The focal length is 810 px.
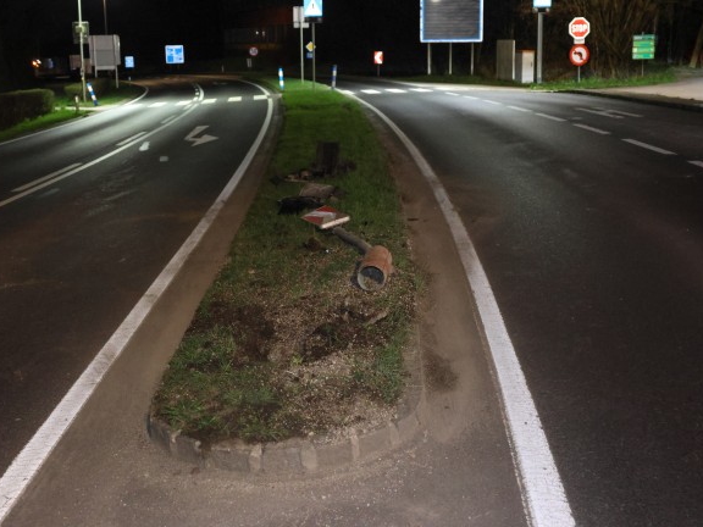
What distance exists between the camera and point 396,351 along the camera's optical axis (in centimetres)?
505

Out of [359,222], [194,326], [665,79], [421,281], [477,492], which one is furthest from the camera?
[665,79]

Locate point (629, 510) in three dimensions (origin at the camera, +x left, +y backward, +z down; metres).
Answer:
(-1.21, -3.55, 1.08)

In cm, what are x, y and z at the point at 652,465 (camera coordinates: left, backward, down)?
(-145, -392, 97)

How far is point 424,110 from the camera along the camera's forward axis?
24.7 meters

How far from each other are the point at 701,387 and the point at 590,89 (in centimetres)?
2891

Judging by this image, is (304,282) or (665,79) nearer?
(304,282)

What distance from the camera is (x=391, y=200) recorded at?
9828 millimetres

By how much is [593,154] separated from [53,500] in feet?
39.7

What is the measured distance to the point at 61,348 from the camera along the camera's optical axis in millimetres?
5746

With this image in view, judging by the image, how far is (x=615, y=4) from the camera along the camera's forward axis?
39.3 m

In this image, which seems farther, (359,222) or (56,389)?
(359,222)

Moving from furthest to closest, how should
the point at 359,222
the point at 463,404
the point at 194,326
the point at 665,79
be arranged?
the point at 665,79
the point at 359,222
the point at 194,326
the point at 463,404

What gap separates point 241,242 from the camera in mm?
8267

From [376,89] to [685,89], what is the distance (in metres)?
14.7

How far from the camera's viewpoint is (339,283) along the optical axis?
255 inches

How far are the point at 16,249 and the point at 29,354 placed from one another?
12.1ft

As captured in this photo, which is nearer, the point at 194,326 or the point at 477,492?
the point at 477,492

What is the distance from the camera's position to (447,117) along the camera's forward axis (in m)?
21.8

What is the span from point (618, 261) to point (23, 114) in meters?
27.4

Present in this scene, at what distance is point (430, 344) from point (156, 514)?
2483mm

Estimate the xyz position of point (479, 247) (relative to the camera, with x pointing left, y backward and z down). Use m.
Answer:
(-1.27, -8.10, -0.16)

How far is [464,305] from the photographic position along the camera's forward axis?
6.34m
